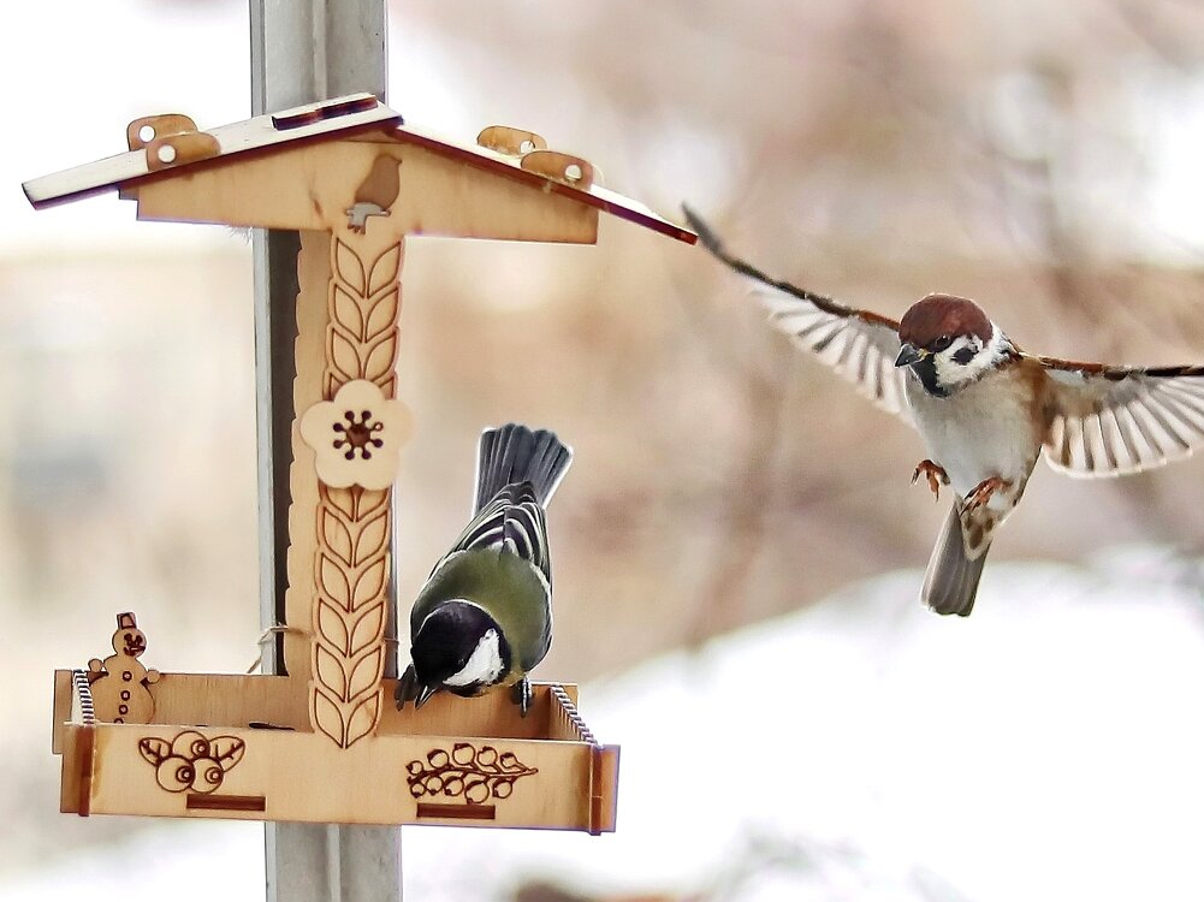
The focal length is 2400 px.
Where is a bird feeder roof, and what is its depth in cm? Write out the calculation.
Pixel: (318, 128)
Opposite edges: (35, 179), (693, 237)
Span in pixels = √((693 − 35)² + (237 − 179)²) = 661 px
Physical span ≈ 30.0 cm
Depth = focal length × physical span ÷ span in pixels = 2400 × 30.0 ÷ 661 = 108.9 cm
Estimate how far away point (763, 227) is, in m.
1.380
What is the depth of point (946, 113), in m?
1.391
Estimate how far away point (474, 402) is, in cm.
137.7
